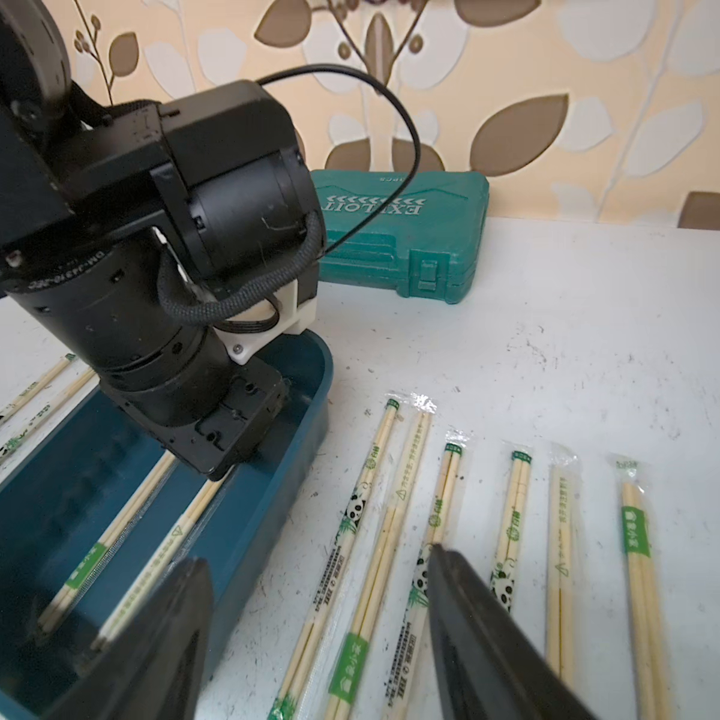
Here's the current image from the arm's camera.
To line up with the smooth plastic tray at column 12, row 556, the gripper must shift left.
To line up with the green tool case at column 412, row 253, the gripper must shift right.
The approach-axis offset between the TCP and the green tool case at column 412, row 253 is 33.3 cm.
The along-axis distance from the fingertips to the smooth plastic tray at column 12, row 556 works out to 11.4 cm.
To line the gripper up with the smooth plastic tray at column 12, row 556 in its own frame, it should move 19.5 cm left and 13.7 cm down.
